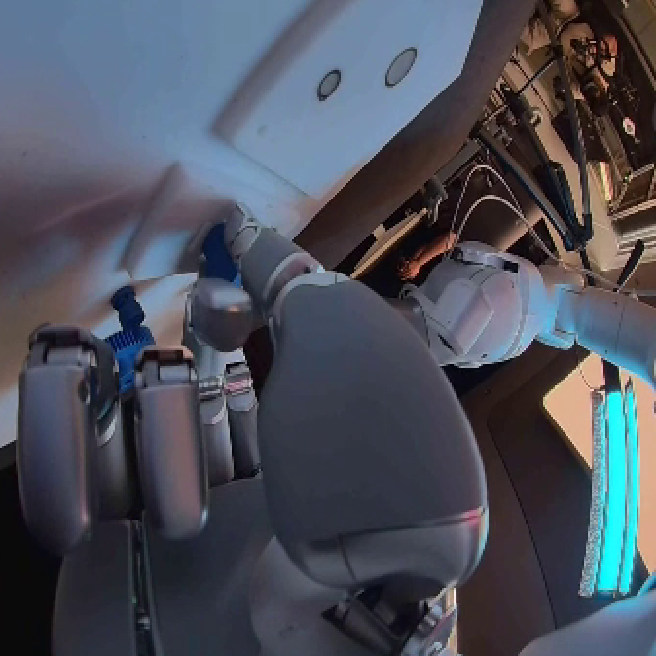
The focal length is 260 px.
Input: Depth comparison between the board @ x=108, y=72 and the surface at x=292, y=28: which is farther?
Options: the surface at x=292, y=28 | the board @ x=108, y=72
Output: the surface at x=292, y=28
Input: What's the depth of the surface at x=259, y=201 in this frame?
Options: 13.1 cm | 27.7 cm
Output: 13.1 cm
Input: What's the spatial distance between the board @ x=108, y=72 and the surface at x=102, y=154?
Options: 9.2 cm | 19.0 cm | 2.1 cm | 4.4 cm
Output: 2.1 cm
